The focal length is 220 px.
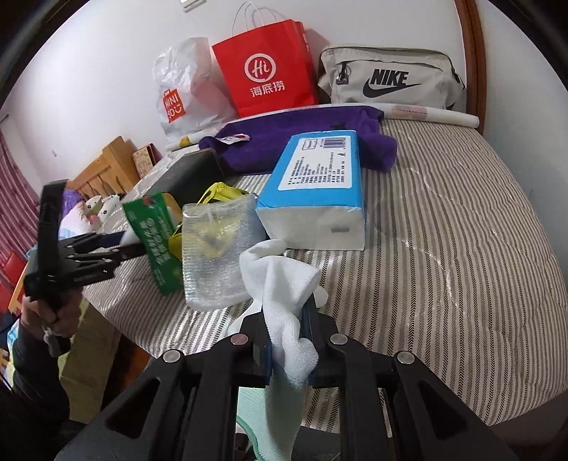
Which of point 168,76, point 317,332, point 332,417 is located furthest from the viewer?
point 168,76

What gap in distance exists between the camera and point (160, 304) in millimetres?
215

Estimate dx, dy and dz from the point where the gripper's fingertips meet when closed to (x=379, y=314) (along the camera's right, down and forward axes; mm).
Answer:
(71, 22, 29)

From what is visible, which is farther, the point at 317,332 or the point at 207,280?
the point at 207,280

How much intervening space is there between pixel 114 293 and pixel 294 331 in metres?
0.320

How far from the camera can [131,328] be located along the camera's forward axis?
20.1 centimetres

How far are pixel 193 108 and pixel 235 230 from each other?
520 mm

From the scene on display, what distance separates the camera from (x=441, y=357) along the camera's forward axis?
0.389 feet

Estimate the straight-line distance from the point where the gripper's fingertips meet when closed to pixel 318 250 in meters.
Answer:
0.091

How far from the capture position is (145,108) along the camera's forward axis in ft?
2.207

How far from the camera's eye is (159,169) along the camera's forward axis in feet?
1.777

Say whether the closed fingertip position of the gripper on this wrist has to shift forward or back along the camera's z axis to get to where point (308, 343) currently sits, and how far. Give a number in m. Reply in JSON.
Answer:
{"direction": "back", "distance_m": 0.055}

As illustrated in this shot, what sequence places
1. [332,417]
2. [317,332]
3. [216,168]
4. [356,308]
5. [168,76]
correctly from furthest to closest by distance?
[168,76], [216,168], [356,308], [332,417], [317,332]

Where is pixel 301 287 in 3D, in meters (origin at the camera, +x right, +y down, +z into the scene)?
(0.007, 0.023, 0.107)

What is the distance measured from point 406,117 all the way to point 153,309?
57.4 cm

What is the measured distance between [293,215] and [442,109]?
0.474 metres

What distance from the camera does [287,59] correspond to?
1.319 ft

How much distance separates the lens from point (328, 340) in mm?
75

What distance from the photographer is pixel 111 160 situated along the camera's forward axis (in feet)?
2.570

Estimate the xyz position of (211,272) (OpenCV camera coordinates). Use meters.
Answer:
(-0.067, 0.027, 0.181)

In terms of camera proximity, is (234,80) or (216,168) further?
(234,80)

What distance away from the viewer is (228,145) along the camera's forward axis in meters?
0.454

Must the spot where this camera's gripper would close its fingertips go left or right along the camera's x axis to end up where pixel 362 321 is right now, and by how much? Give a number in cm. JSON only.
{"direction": "right", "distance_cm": 5.7}

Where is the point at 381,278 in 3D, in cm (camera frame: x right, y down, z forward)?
(8.0, 3.2, 17.7)

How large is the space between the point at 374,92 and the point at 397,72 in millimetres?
83

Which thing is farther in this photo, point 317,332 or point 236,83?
point 236,83

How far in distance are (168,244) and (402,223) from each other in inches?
9.62
